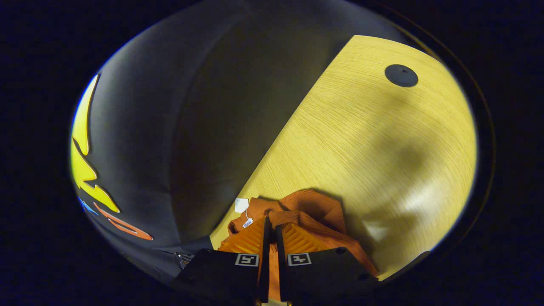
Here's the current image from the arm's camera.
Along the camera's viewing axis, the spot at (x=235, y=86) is 6 inches out.
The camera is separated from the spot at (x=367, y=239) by 4 inches.
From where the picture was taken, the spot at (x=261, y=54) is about 6 inches away.
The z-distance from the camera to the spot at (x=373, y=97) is 5 inches.
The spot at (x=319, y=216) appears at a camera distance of 6 inches.
